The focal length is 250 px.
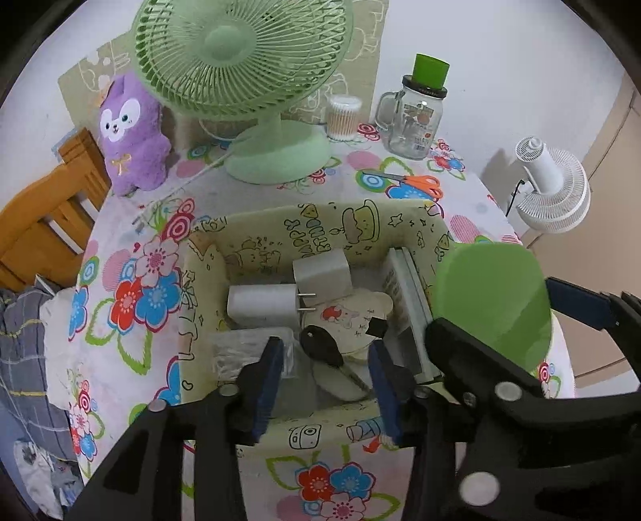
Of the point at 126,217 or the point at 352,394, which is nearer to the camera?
the point at 352,394

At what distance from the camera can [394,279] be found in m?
0.210

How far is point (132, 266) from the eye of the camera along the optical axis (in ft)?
0.827

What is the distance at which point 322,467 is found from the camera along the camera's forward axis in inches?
6.75

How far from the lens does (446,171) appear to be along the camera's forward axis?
365 millimetres

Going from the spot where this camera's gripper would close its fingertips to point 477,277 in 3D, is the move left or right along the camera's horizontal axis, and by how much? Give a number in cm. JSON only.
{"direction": "right", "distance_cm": 7.0}

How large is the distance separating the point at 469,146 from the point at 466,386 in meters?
0.718

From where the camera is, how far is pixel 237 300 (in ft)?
0.605

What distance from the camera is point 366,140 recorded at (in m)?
0.390

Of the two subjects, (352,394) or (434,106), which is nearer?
(352,394)

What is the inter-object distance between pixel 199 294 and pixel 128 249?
0.750ft

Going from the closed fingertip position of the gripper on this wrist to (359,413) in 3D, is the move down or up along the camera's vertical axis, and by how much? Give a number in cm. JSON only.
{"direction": "down", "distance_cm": 4.5}

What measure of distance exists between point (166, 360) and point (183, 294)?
12.6 cm

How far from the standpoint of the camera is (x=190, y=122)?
33.4 cm

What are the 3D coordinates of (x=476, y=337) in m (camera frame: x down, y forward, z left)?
(0.025, 0.089, -0.066)

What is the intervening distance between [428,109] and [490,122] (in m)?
0.372

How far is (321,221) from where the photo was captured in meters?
0.184

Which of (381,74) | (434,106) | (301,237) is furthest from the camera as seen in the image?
(381,74)

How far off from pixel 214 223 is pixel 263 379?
12.5cm

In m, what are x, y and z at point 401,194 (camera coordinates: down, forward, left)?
(-0.122, 0.324, -0.112)

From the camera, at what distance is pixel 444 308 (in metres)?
0.091

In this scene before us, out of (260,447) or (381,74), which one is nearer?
(260,447)

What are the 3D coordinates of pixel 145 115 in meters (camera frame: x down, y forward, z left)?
(-0.246, 0.230, 0.265)

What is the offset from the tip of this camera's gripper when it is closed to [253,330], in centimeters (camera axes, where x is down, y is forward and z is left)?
(-0.6, 0.6, 4.0)

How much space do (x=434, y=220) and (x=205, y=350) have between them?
19.3cm

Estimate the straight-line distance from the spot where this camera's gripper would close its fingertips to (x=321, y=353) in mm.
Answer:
63

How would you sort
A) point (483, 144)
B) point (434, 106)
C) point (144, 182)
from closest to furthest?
point (434, 106) → point (144, 182) → point (483, 144)
